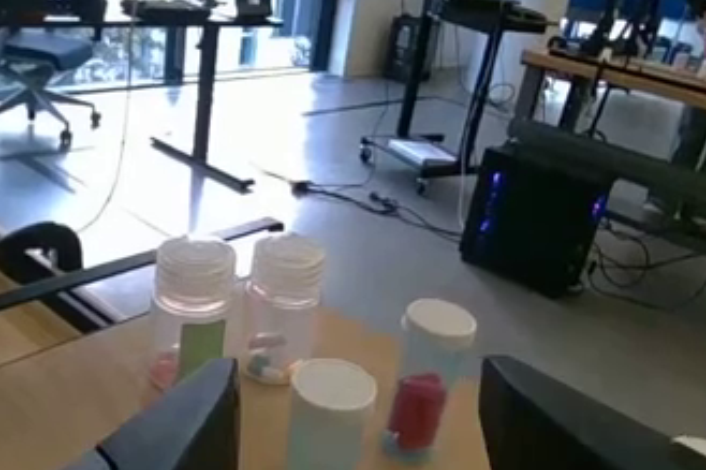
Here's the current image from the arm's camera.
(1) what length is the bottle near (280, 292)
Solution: Roughly 6.8 centimeters.
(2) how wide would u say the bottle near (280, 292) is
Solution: Close to 3.1 centimeters.
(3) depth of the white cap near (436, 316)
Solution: 25.9 centimeters, roughly.
